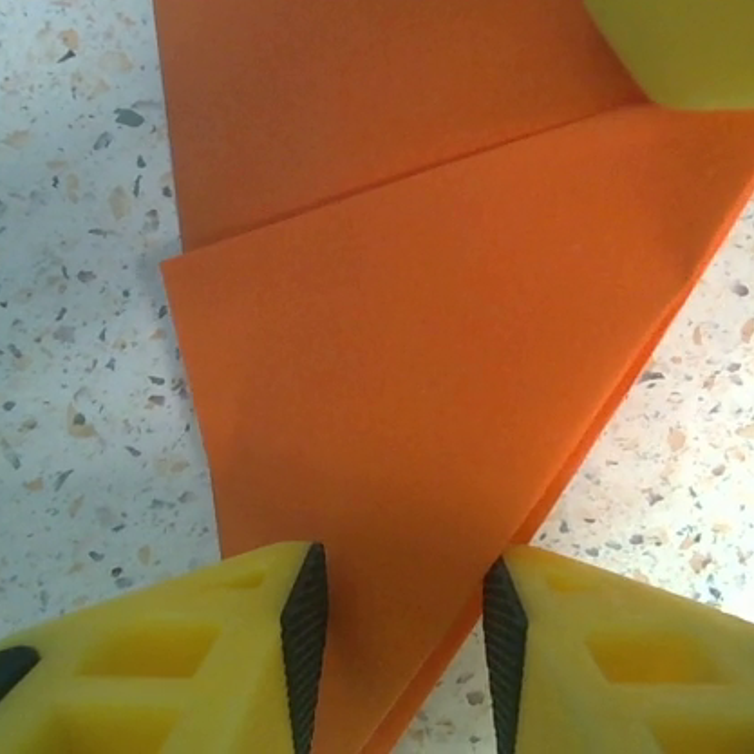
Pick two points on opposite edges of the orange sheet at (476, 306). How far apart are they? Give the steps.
Actual size ≈ 7.9 cm
Endpoints: (176, 323), (684, 295)
Size in the image = √((684 - 176)² + (323 - 295)²) = 509 px
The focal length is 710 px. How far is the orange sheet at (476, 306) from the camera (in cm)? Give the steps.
Depth = focal length · actual size / size in the image = 710 · 7.9 / 509 = 11.0 cm
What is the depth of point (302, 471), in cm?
11.1
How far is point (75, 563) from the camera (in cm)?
11.1
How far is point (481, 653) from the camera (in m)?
0.11
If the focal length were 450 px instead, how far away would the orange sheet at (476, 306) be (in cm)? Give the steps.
Depth = focal length · actual size / size in the image = 450 · 7.9 / 509 = 7.0 cm
